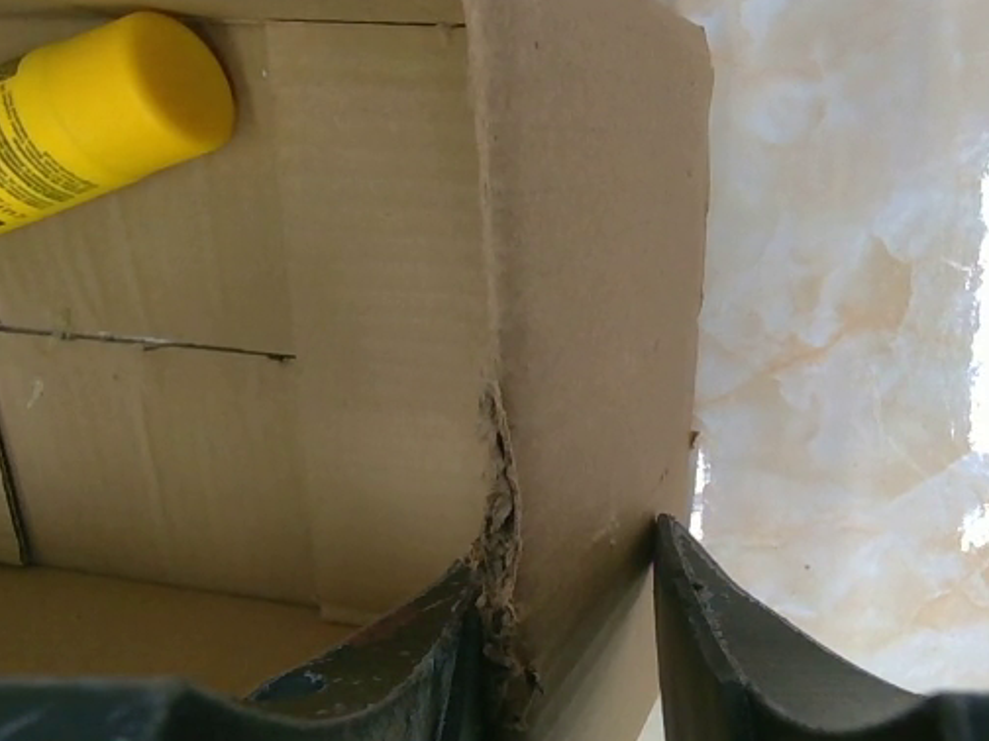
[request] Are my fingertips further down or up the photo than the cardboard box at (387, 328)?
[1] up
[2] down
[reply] [2]
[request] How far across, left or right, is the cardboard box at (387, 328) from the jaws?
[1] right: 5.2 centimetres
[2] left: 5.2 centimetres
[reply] [2]
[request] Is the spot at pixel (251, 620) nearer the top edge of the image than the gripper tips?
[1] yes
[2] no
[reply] [2]
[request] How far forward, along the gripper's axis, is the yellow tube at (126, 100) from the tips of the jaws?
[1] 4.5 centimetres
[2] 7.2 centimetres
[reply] [2]
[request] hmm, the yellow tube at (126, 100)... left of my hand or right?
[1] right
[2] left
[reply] [2]
